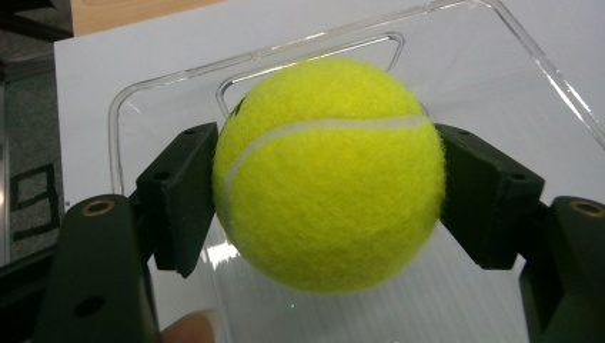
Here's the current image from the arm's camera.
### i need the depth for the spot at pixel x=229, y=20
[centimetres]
22.4cm

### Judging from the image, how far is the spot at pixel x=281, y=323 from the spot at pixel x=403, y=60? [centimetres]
17.7cm

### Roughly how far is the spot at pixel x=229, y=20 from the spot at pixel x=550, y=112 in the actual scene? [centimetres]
22.4cm

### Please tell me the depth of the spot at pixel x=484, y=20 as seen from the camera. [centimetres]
22.3cm

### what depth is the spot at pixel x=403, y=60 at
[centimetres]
20.8cm

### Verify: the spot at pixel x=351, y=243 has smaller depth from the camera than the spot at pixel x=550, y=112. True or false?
True

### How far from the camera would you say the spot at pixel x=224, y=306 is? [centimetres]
14.9cm

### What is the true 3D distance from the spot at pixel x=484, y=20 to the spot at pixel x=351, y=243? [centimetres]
23.4cm

